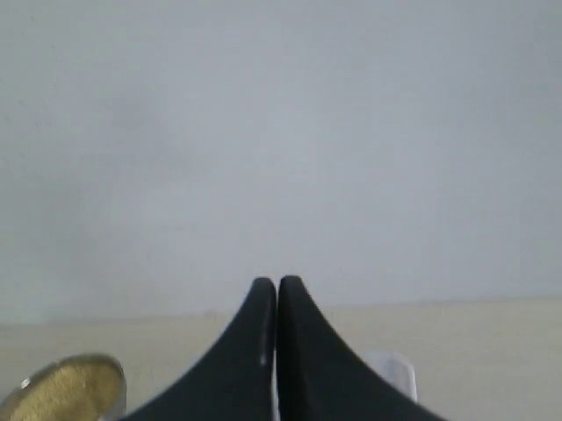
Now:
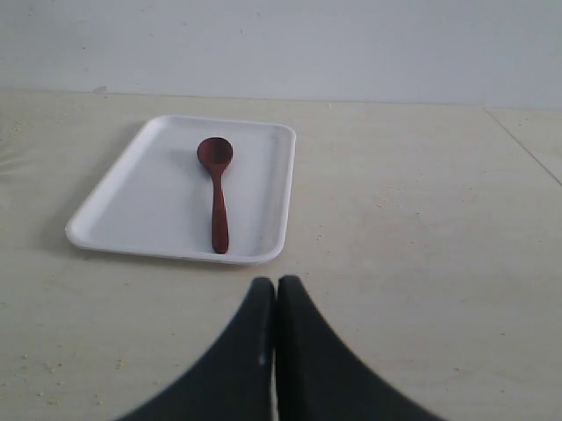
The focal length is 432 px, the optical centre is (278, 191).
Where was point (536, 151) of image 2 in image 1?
out of view
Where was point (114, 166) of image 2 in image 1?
out of view
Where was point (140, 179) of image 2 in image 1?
out of view
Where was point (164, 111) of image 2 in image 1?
hidden
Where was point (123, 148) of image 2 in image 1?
hidden
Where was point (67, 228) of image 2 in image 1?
out of view
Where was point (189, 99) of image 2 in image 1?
hidden
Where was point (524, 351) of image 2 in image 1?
out of view
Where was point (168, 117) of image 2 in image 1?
hidden
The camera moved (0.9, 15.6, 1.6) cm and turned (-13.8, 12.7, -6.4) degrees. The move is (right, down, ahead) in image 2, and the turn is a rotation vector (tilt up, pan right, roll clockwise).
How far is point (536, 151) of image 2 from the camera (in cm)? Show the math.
Match in image 1: out of view, so can't triangulate
Depth by eye ≈ 56.8 cm
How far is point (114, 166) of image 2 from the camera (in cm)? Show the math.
Match in image 1: out of view, so can't triangulate
Depth by eye ≈ 47.9 cm
